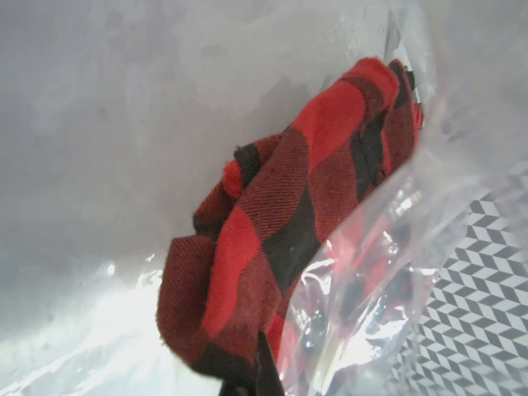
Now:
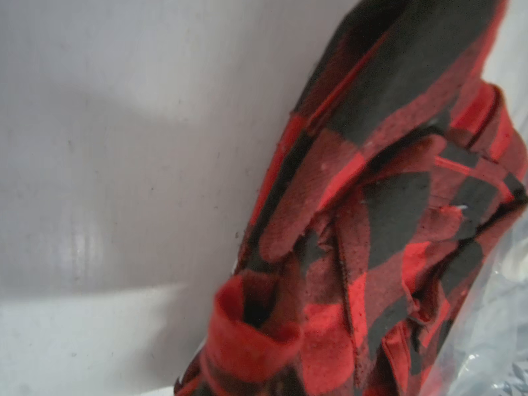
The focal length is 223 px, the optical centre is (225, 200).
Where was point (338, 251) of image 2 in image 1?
moved
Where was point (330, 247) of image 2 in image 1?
moved
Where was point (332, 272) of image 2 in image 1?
moved
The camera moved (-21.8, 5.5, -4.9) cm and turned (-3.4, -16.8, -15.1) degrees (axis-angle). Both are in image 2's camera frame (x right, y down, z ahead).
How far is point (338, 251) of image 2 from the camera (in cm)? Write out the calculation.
In image 1: it moved, so can't triangulate
Depth by eye ~ 7.4 cm
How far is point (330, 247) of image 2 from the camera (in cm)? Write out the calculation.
In image 1: it moved, so can't triangulate
Depth by eye ~ 7.2 cm
